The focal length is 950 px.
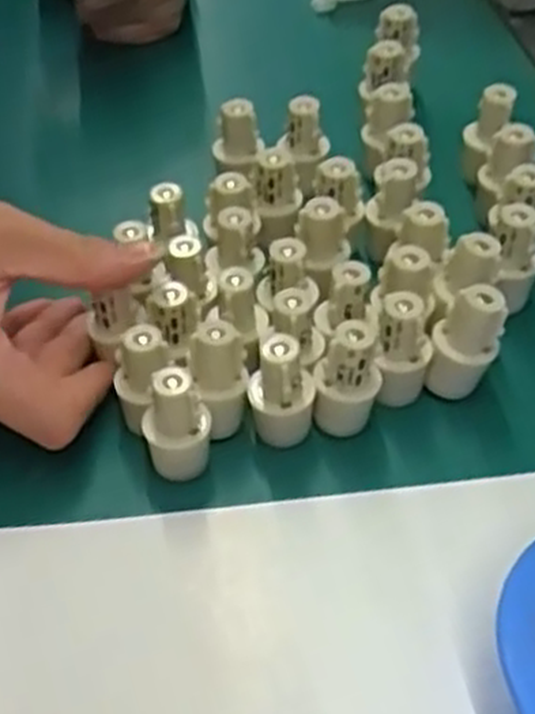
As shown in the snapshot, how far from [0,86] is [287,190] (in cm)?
25.1

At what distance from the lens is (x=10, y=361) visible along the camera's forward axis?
0.31 m

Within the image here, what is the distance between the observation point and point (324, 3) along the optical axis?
58.6 centimetres

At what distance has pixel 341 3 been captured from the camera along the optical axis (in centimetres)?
58.1

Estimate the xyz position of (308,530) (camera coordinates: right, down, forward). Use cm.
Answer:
(1.3, 6.0, 32.2)

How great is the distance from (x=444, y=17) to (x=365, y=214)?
17.7 cm

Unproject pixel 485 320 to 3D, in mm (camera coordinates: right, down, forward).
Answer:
(76, -12, 347)

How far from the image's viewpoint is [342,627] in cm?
29.5

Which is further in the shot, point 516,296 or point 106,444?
point 516,296

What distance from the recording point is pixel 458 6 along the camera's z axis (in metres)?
0.55

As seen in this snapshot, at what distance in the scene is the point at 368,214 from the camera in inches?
16.25

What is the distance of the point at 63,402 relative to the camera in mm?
324

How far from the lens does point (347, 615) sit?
0.976 ft

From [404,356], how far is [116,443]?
11.0 cm

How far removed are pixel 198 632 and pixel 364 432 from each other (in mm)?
102

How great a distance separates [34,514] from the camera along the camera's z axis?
1.072 ft

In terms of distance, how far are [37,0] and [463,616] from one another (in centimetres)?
45.4

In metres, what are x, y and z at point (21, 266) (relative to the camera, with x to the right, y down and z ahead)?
(-0.089, -0.032, 0.337)

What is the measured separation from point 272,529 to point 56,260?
0.12 metres
